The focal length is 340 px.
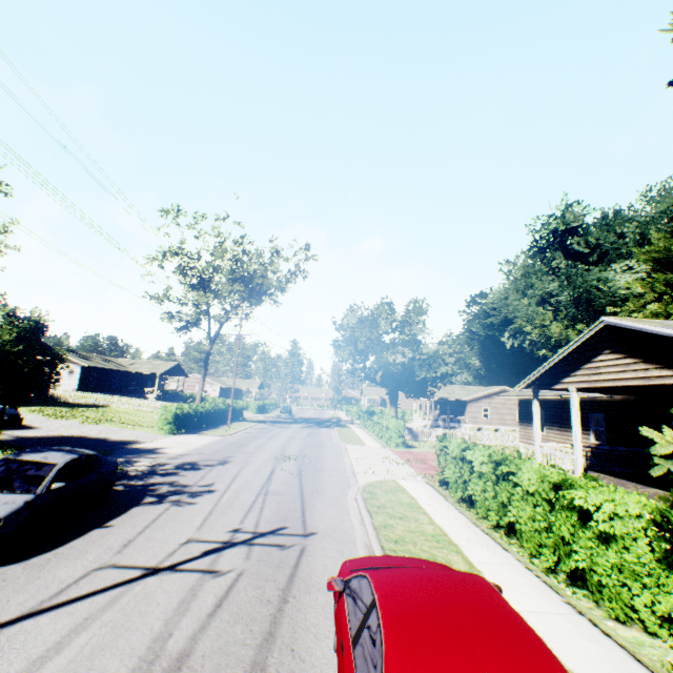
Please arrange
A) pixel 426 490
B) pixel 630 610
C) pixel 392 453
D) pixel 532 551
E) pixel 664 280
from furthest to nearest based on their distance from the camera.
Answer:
pixel 664 280 → pixel 392 453 → pixel 426 490 → pixel 532 551 → pixel 630 610

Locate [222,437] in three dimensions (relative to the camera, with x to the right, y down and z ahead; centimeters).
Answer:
(-858, 763, 2530)

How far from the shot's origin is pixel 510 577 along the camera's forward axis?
6871 millimetres

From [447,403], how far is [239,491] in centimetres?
4904

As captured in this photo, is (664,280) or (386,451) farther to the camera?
(664,280)

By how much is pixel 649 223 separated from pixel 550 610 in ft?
199

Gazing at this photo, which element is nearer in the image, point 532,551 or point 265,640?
point 265,640

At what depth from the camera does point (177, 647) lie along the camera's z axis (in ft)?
15.1

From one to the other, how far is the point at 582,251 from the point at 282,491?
6210cm

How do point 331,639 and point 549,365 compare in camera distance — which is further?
point 549,365

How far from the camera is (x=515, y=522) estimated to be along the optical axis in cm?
933

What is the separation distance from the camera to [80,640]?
15.1ft

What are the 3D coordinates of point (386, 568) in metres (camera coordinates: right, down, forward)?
(0.59, 2.73, 3.97)

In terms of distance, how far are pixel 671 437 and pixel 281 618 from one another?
21.0ft

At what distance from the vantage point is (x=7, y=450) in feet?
48.1

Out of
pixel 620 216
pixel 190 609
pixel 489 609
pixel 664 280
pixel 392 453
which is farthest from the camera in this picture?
pixel 620 216

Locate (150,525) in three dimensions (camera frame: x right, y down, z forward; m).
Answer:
(-4.73, 4.81, 8.58)

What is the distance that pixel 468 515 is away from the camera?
10.6 m

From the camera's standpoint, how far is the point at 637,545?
18.4 feet

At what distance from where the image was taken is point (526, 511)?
823cm

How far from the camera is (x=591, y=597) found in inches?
251

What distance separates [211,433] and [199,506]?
58.1 ft

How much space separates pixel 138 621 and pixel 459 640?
4.94m
